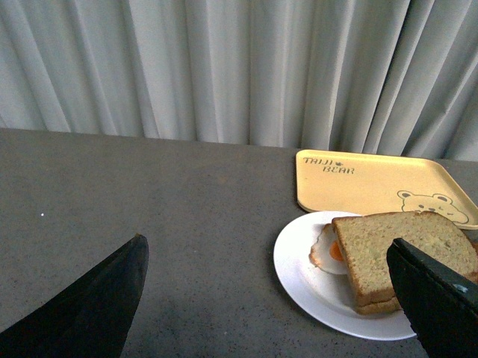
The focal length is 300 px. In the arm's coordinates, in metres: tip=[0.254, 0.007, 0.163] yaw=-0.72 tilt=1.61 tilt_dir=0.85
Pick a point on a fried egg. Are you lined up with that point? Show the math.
Fried egg: at (326, 256)
Where the gripper would land, going straight down: below the picture
Offset right in the picture ≈ 0.112 m
Offset up in the picture ≈ 0.223 m
Picture right, in the arm's axes = (cos(yaw), sin(yaw)) = (cos(-0.72), sin(-0.72)) = (0.752, -0.659)
Picture up, in the arm's axes = (-sin(yaw), cos(yaw)) = (0.659, 0.752)
Move = offset right × picture right + offset up × picture up = 0.112 × (0.752, -0.659) + 0.223 × (0.659, 0.752) = (0.231, 0.094) m
Target = tip + move = (0.254, 0.007) + (0.231, 0.094) = (0.485, 0.101) m
Distance to move = √(0.231² + 0.094²) = 0.249 m
Lined up (within 0.02 m)? 0.249 ≥ 0.02, so no
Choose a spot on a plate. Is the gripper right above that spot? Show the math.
Plate: at (323, 294)
Where the gripper would land, going straight down: below the picture
Offset right in the picture ≈ 0.099 m
Offset up in the picture ≈ 0.174 m
Picture right, in the arm's axes = (cos(yaw), sin(yaw)) = (cos(-0.72), sin(-0.72)) = (0.752, -0.659)
Picture up, in the arm's axes = (-sin(yaw), cos(yaw)) = (0.659, 0.752)
Move = offset right × picture right + offset up × picture up = 0.099 × (0.752, -0.659) + 0.174 × (0.659, 0.752) = (0.189, 0.066) m
Target = tip + move = (0.254, 0.007) + (0.189, 0.066) = (0.443, 0.073) m
Distance to move = √(0.189² + 0.066²) = 0.200 m
Lined up (within 0.02 m)? 0.200 ≥ 0.02, so no
